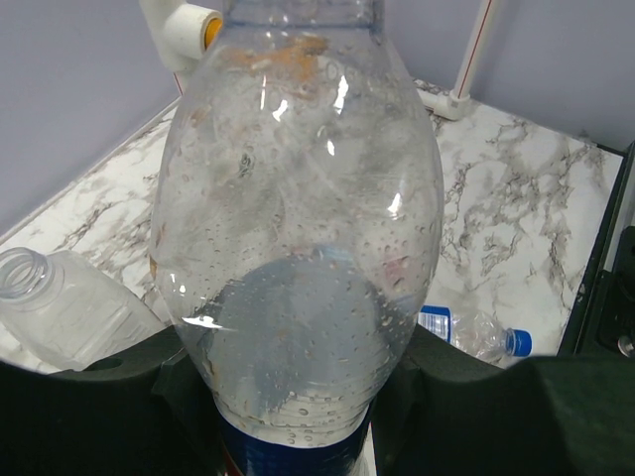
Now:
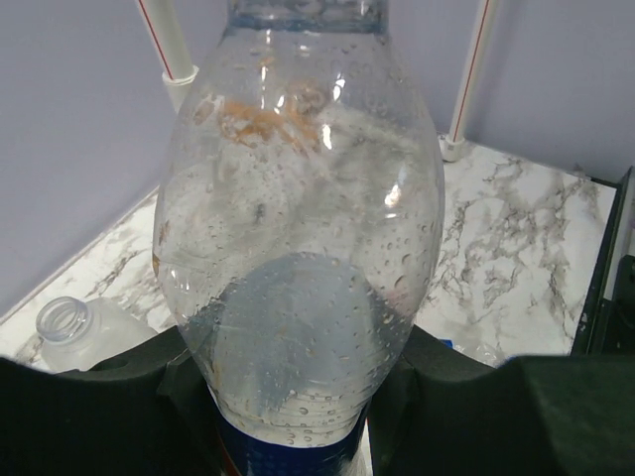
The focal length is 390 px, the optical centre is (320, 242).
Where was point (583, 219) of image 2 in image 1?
[588, 187]
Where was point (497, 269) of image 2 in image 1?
[497, 235]
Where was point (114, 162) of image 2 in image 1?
[84, 102]
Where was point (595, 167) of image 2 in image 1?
[602, 133]
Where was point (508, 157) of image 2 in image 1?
[513, 118]
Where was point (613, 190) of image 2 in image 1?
[620, 158]
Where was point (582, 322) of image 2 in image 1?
[580, 293]
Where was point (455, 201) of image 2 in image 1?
[456, 163]
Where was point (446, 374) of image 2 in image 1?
on the gripper
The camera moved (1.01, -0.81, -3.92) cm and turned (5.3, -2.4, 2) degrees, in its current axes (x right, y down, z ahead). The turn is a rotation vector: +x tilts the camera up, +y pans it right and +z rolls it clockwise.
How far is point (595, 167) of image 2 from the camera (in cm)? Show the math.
Same point in image 1: (602, 133)
Lens distortion: small
With the camera's turn undone = (602, 133) rotated by (-5.3, 2.4, -2) degrees = (617, 158)
Disparity in x = 617 - 595 = 22 px
Pixels from centre = 617 - 320 = 297 px
Depth = (focal length * move right - pixels from centre * move ahead) / disparity = (390 * 1.01 - 297 * (-3.92)) / 22 = (393.9 - (-1164.24)) / 22 = 1558.14 / 22 = 70.8 cm
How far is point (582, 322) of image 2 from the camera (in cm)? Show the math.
Same point in image 1: (580, 293)
Lens distortion: small
With the camera's turn undone = (580, 293) rotated by (-5.3, 2.4, -2) degrees = (611, 322)
Disparity in x = 611 - 582 = 29 px
Pixels from centre = 611 - 320 = 291 px
Depth = (focal length * move right - pixels from centre * move ahead) / disparity = (390 * 1.01 - 291 * (-3.92)) / 29 = (393.9 - (-1140.72)) / 29 = 1534.62 / 29 = 52.9 cm
